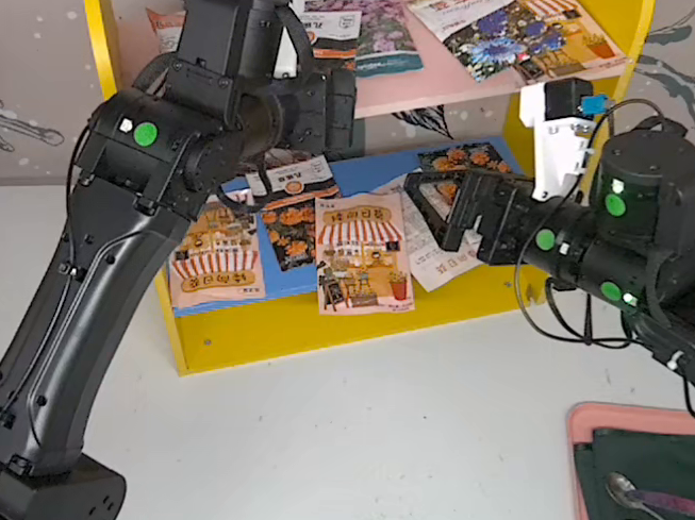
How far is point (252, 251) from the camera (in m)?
0.955
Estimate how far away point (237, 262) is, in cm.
94.4
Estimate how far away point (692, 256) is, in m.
0.497
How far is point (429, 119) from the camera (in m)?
1.226
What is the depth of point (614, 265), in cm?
53.2
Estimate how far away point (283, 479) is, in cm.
91.6
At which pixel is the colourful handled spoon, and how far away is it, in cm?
(622, 487), 89.2 cm
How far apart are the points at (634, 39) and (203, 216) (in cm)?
53.9
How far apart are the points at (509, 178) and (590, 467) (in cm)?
49.0
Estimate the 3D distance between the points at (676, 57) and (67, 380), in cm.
103.2
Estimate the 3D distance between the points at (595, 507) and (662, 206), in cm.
53.3
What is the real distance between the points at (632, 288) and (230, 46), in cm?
31.3
